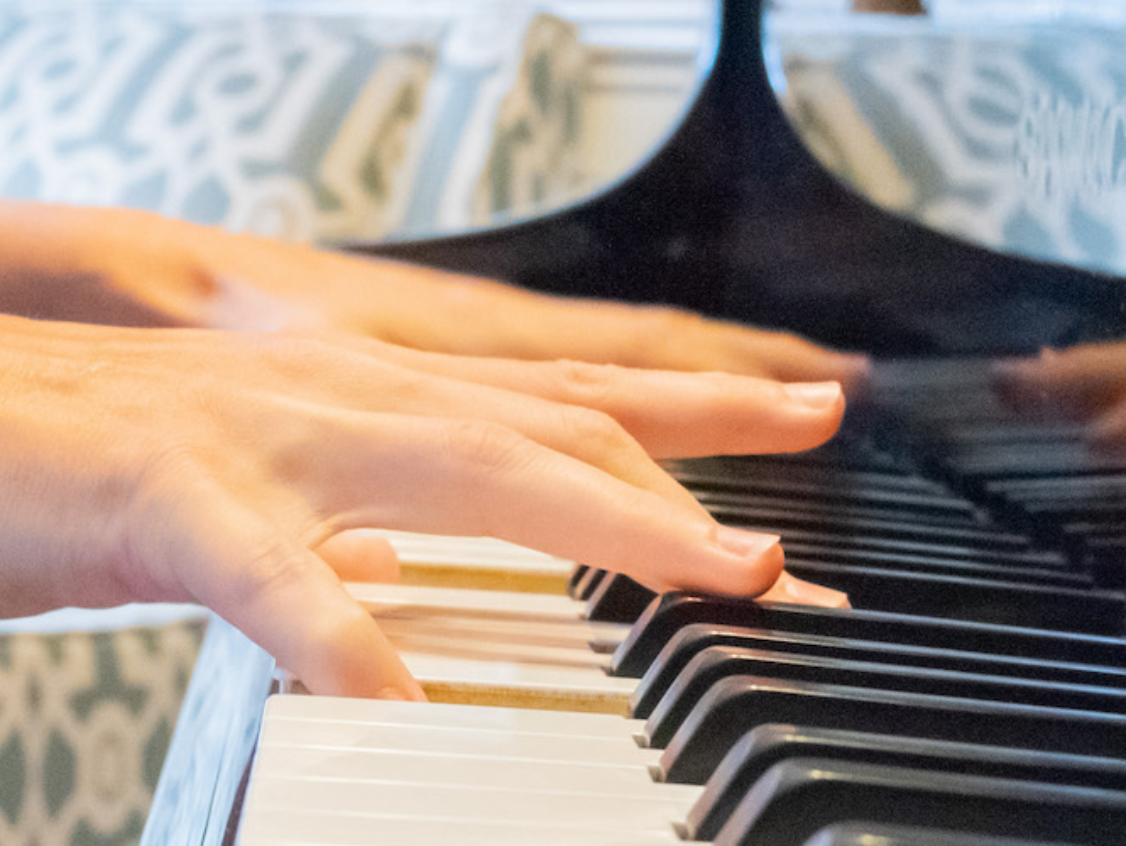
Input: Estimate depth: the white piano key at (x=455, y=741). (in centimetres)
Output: About 30.5 centimetres from the camera.
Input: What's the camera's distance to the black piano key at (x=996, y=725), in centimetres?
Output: Around 29.7 centimetres.
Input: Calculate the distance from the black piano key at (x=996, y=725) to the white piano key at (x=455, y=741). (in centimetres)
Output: About 7.0 centimetres apart.
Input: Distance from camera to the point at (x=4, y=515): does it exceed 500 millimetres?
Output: No.
